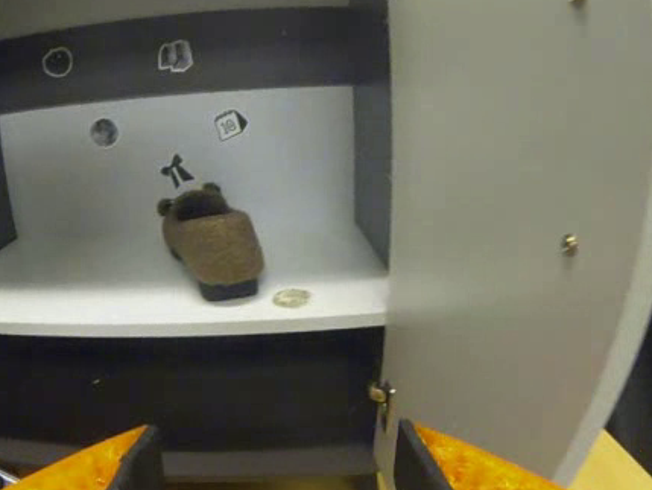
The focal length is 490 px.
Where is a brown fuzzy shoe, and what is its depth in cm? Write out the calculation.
Pixel: (204, 230)
Edge pixels: (177, 258), (254, 230)
Span in pixels = sqrt((254 - 177)^2 + (258 - 230)^2) = 82 px
Actual span: about 7.8 cm
Depth = focal length * actual span / span in pixels = 490 * 7.8 / 82 = 46.6 cm
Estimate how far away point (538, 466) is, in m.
0.172
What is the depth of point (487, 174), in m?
0.225
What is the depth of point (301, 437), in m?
0.511
